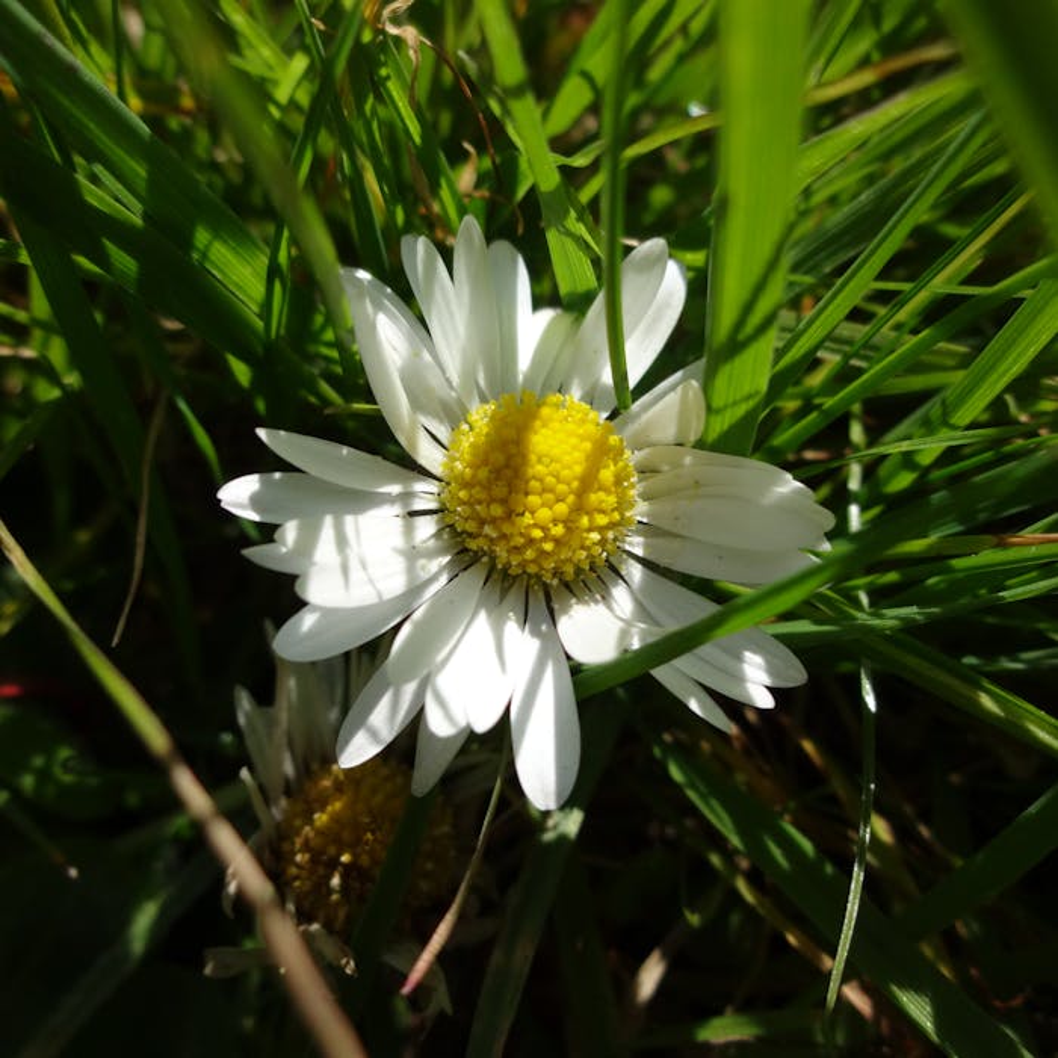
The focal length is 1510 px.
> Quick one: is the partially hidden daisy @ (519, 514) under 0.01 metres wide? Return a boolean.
False
